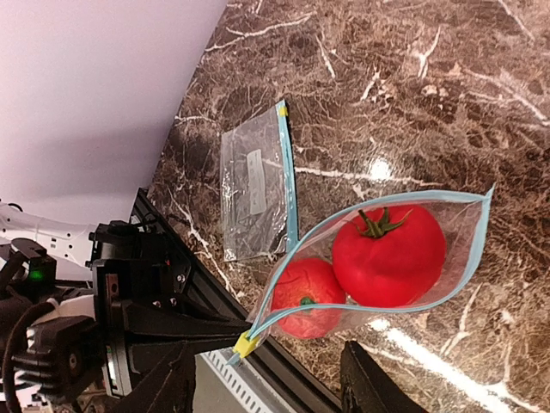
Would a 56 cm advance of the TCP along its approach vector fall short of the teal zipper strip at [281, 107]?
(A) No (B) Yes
(A)

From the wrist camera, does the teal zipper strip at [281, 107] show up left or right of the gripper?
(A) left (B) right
(B)

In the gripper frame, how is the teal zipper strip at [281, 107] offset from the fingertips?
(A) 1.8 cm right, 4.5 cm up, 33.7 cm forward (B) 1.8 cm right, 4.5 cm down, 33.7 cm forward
(A)

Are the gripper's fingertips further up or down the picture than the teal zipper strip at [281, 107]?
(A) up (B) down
(B)

